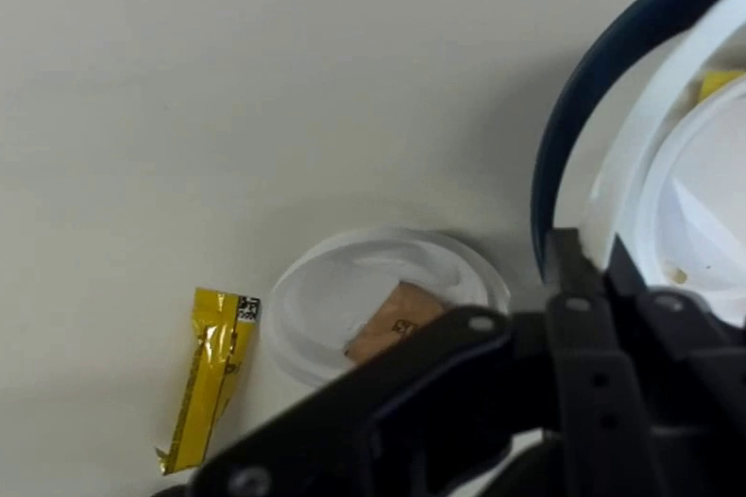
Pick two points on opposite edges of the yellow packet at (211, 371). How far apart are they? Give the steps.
Real size ~ 8.9 cm
Edge pixels: (188, 467), (230, 294)
Apparent size = sqrt((230 - 188)**2 + (467 - 294)**2) = 178 px
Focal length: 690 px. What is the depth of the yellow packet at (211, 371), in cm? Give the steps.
Distance = focal length * real size / apparent size = 690 * 8.9 / 178 = 34.5 cm
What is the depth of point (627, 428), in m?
0.088
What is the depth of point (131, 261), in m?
0.318
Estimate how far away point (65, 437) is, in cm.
35.5
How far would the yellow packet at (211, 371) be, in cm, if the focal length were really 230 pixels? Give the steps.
Distance = focal length * real size / apparent size = 230 * 8.9 / 178 = 11.5 cm
